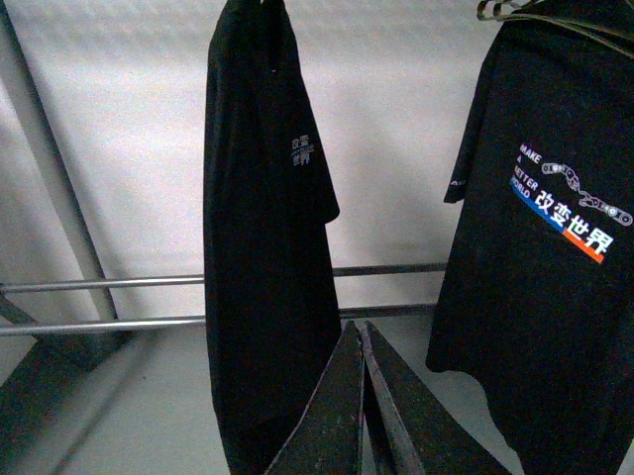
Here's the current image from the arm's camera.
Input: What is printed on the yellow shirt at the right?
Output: The shirt there is black, not yellow.
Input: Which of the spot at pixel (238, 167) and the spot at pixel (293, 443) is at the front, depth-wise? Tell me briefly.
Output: The spot at pixel (293, 443) is in front.
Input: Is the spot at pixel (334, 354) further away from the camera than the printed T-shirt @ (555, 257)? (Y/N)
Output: N.
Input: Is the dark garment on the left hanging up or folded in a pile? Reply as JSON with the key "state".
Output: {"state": "hanging"}
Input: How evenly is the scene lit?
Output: The lighting is uneven, with a bright pale background at the top and darker areas lower down.
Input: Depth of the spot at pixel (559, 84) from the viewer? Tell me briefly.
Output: The camera is 0.562 meters from the spot at pixel (559, 84).
